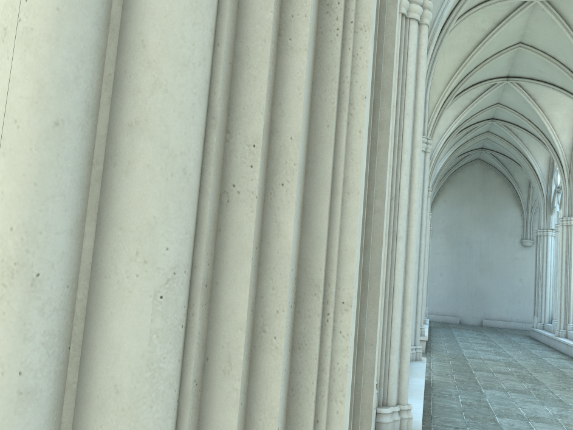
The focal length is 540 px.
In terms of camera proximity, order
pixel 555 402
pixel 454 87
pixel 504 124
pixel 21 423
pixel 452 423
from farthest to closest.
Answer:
pixel 504 124, pixel 454 87, pixel 555 402, pixel 452 423, pixel 21 423

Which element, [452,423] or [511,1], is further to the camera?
[511,1]

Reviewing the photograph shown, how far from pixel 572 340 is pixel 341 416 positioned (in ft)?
55.9

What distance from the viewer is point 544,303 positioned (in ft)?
64.5

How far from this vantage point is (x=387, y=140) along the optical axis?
120 cm

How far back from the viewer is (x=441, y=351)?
43.4ft

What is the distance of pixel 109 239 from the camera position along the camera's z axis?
2.09 ft

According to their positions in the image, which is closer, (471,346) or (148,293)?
(148,293)

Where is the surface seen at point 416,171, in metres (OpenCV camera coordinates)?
(1.10, -0.37, 4.55)

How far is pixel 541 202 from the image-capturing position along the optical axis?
20233mm

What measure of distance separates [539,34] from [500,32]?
3.48 feet

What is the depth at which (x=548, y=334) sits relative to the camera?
17346 mm

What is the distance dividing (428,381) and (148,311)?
9.09 m

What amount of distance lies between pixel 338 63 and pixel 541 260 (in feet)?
70.5

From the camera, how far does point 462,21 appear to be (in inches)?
395

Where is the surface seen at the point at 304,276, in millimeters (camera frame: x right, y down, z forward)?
(25, 86, 752)

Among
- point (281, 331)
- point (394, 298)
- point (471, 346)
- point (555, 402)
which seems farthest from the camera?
point (471, 346)

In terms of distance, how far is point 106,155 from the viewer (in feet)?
2.15

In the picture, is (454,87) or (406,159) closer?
(406,159)

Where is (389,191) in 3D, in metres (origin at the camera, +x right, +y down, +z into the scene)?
(0.84, -0.19, 4.37)

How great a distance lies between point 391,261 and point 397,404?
45.4 inches

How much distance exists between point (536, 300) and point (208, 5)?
21692 mm

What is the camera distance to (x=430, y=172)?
18117mm
